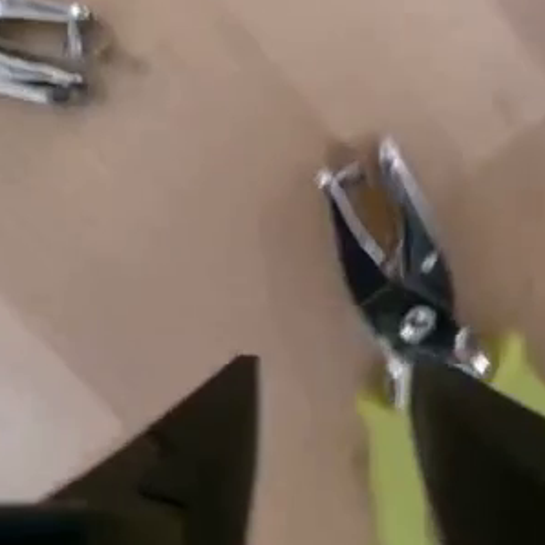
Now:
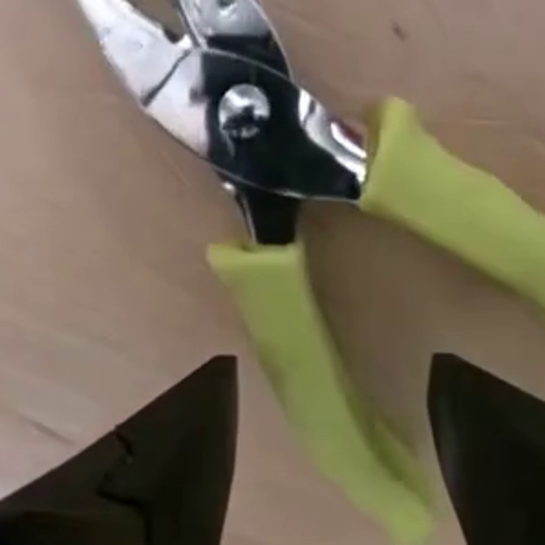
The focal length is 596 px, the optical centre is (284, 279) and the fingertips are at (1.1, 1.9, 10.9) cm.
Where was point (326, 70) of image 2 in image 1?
[477, 304]
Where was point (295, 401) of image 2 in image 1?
[384, 524]
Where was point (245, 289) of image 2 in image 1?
[376, 434]
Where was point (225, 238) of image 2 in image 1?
[370, 397]
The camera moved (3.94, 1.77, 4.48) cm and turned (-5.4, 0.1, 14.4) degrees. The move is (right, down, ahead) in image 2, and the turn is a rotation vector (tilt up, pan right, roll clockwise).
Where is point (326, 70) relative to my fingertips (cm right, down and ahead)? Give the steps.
Same point in image 1: (477, 304)
Lens distortion: small
Corrected for the turn = (477, 304) rotated by (5.4, -0.1, -14.4) degrees = (470, 199)
Shift in x = 470 - 326 = 144 px
Pixels from centre = 470 - 284 = 186 px
Depth = (focal length * move right - pixels from centre * move ahead) / shift = (596 * 3.94 - 186 * 4.48) / 144 = (2348.24 - 833.28) / 144 = 1514.96 / 144 = 10.5 cm
Right of the camera = (x - centre x) * depth / focal length = (326 - 284) * 10.5 / 596 = 0.7 cm
Down from the camera = (y - centre y) * depth / focal length = (70 - 279) * 10.5 / 596 = -3.7 cm
Offset = (right, down, depth) - fingertips = (0.7, -3.7, 10.5) - (1.1, 1.9, 10.9) = (-0.4, -5.6, -0.4) cm
Between the fingers? no
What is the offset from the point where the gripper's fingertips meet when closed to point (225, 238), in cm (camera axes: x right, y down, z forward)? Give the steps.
Same point in image 1: (370, 397)
Lens distortion: small
Corrected for the turn = (370, 397) rotated by (5.4, -0.1, -14.4) degrees = (387, 316)
Shift in x = 387 - 225 = 162 px
Pixels from centre = 387 - 284 = 103 px
Depth = (focal length * move right - pixels from centre * move ahead) / shift = (596 * 3.94 - 103 * 4.48) / 162 = (2348.24 - 461.44) / 162 = 1886.8 / 162 = 11.6 cm
Right of the camera = (x - centre x) * depth / focal length = (225 - 284) * 11.6 / 596 = -1.1 cm
Down from the camera = (y - centre y) * depth / focal length = (238 - 279) * 11.6 / 596 = -0.8 cm
Offset = (right, down, depth) - fingertips = (-1.1, -0.8, 11.6) - (1.1, 1.9, 10.9) = (-2.2, -2.7, 0.7) cm
Between the fingers? no
